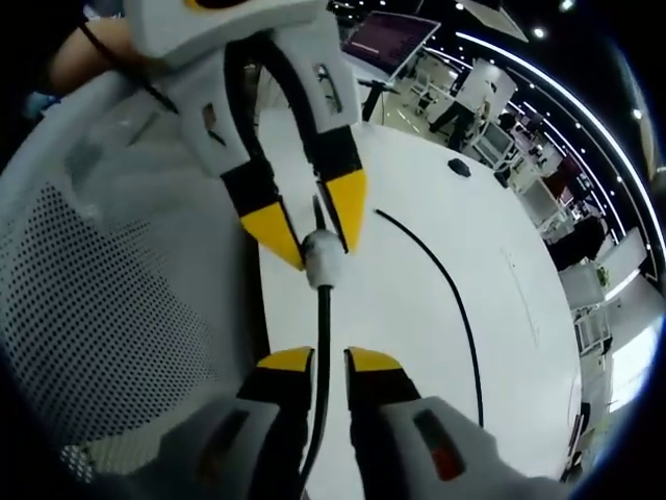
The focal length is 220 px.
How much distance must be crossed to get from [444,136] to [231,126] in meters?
4.441

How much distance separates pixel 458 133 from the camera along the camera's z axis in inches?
108.04

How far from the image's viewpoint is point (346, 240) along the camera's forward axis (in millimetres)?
114

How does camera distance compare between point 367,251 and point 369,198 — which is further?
point 369,198

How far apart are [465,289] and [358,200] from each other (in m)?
0.322

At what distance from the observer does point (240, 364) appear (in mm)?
182

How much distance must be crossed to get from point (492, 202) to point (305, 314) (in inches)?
28.23

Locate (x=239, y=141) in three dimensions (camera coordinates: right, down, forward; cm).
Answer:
(-3.8, -4.6, 7.5)

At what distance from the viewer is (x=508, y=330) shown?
31.2 cm

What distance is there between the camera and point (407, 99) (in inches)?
148.55

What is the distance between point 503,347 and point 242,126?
0.467m

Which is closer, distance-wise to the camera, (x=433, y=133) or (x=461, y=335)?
(x=461, y=335)

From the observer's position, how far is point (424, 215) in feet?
1.283

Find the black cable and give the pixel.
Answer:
[324, 311]

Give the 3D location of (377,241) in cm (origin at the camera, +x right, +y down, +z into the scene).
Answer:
(6.4, -1.7, 31.6)

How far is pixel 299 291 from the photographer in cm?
24.0

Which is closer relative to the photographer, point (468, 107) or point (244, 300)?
point (244, 300)

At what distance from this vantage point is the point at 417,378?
222mm
